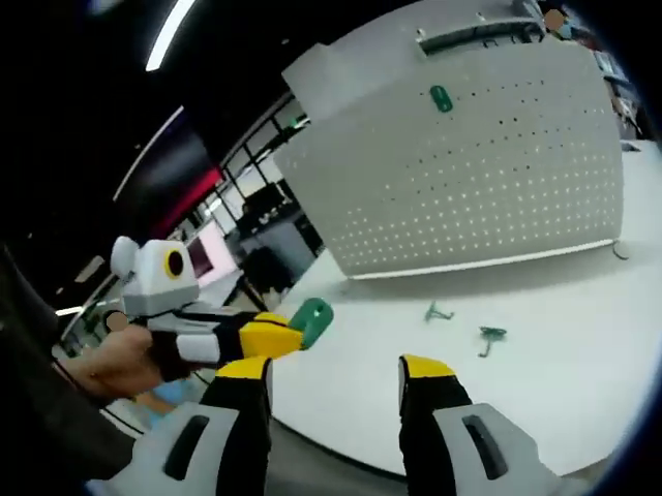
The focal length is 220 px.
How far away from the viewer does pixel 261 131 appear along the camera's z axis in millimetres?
3715

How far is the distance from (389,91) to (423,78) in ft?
0.20

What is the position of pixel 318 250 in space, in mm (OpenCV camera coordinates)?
(-200, -68, 2619)

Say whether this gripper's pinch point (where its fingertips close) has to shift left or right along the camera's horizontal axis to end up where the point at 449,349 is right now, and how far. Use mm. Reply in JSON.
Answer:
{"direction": "right", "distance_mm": 161}

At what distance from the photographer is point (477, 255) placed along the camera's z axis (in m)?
0.36

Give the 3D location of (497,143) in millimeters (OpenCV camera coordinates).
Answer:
(245, -171, 230)

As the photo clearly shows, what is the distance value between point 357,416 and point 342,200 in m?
0.40

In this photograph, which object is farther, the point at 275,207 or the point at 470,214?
the point at 275,207

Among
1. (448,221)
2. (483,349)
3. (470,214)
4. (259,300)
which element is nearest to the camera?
(483,349)

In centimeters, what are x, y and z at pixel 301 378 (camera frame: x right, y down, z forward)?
(-6.4, 23.7, 37.4)

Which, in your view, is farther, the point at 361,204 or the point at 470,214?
the point at 361,204

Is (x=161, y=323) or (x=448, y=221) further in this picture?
(x=448, y=221)

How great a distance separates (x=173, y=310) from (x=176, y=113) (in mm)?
741

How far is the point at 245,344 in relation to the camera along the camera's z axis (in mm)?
135

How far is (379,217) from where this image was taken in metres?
0.43

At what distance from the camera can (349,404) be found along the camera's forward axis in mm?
282

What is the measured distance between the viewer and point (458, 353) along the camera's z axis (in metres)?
0.26

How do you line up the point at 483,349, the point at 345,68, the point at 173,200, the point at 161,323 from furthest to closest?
1. the point at 345,68
2. the point at 173,200
3. the point at 483,349
4. the point at 161,323

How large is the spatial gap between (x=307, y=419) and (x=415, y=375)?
306 mm

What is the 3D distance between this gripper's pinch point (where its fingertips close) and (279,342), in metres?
0.05

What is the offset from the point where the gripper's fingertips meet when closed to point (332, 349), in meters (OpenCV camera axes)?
(-0.016, 0.129, 0.277)

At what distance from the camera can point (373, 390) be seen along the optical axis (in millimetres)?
286

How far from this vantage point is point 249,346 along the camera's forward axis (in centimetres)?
13.6

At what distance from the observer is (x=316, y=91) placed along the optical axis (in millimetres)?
2241

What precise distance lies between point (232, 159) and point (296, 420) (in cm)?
545.6

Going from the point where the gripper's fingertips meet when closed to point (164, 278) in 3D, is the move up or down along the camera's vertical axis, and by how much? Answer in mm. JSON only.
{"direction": "up", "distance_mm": 36}

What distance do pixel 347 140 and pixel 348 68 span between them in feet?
8.74
